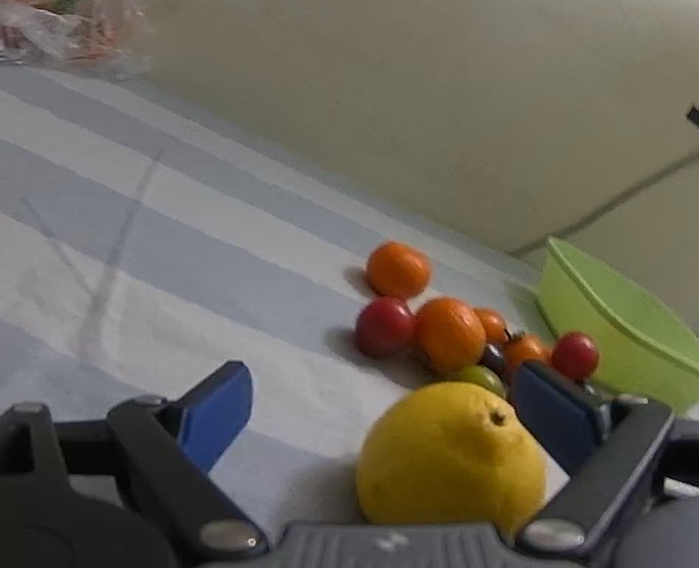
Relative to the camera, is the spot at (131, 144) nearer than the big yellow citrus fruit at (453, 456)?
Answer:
no
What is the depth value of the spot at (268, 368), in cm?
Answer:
around 23.7 cm
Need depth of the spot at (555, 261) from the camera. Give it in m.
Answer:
around 0.458 m
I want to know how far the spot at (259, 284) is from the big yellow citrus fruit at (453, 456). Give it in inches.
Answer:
around 6.5 in
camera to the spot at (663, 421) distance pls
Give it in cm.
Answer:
around 8.5 cm
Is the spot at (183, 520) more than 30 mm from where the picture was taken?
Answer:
yes
